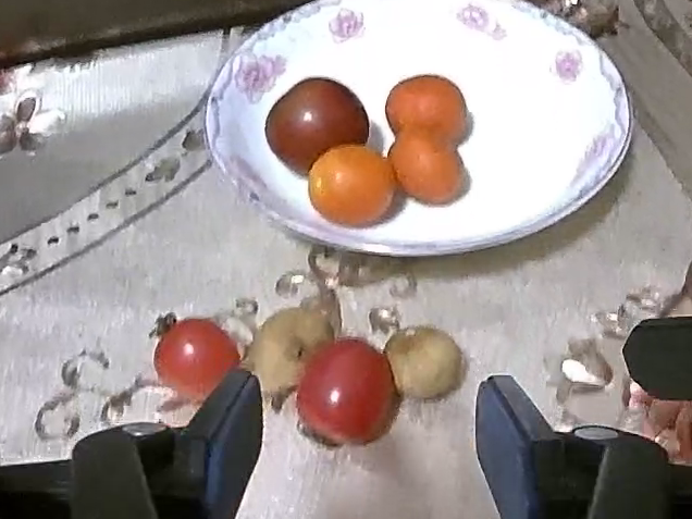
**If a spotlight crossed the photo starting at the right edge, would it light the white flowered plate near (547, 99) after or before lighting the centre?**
before

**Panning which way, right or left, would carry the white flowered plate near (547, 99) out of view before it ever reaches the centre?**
left

